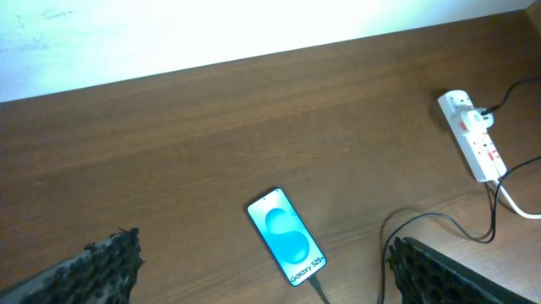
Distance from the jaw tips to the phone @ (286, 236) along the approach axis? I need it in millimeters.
295 millimeters
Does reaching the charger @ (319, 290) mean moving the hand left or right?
Right
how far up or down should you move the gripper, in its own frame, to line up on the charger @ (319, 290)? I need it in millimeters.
Down by 346 millimeters
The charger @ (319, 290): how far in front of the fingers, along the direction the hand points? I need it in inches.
10 inches
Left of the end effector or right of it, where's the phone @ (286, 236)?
Right
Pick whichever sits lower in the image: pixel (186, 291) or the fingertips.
Pixel (186, 291)
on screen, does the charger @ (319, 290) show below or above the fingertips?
Below
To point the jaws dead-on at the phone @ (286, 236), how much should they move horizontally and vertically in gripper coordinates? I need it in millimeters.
Right by 26 millimeters, down by 271 millimeters
